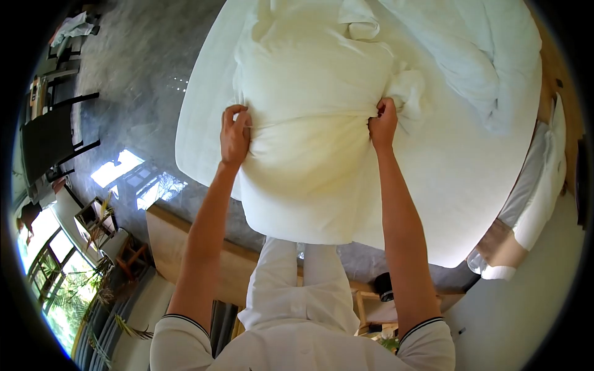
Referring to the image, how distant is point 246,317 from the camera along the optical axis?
473 millimetres

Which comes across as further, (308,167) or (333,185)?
(333,185)

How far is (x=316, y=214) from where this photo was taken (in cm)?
51.6

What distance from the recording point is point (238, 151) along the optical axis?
1.491 ft

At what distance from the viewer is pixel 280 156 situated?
42.5cm

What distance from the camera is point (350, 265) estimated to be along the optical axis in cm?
168.6

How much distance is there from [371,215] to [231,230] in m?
1.231

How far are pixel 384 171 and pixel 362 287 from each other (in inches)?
76.80

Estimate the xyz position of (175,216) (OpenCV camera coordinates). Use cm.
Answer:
(-112.6, 30.3, 140.2)

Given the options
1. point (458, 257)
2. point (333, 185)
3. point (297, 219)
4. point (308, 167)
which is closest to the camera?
point (308, 167)

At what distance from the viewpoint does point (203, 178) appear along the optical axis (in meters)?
0.641

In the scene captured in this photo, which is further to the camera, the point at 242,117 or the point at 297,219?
the point at 297,219

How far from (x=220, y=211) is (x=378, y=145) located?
413 millimetres

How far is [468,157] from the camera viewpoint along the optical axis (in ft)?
1.824

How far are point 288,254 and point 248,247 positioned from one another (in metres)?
0.996

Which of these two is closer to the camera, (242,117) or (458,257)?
(242,117)

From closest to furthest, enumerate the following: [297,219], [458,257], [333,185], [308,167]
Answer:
[308,167] → [333,185] → [297,219] → [458,257]

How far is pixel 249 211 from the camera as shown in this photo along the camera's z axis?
1.999 ft

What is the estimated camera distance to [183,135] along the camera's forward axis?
584 mm

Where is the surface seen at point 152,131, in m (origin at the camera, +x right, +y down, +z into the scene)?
(-1.182, -0.403, 1.117)

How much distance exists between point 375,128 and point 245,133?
1.100 feet

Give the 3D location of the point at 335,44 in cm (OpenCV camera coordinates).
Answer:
(7.8, -31.7, 34.5)

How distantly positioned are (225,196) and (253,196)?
0.125 meters
